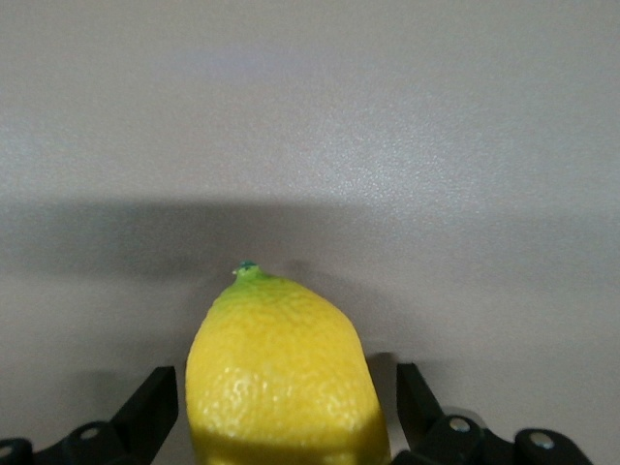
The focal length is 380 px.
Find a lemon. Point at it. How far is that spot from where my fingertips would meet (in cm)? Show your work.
Where the fingertips would meet: at (287, 370), depth ≈ 16.4 cm
Lemon: at (281, 389), depth ≈ 9.6 cm
Forward = object depth - fingertip depth = 9.6 - 16.4 = -6.8 cm
Right of the fingertips ≈ 0.3 cm
Down from the fingertips ≈ -2.0 cm
Straight-line distance = √(forward² + right² + down²) = √((-6.8)² + 0.3² + (-2.0)²) = 7.1 cm
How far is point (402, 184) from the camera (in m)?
0.15
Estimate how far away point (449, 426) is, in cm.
10.4
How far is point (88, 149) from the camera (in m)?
0.15
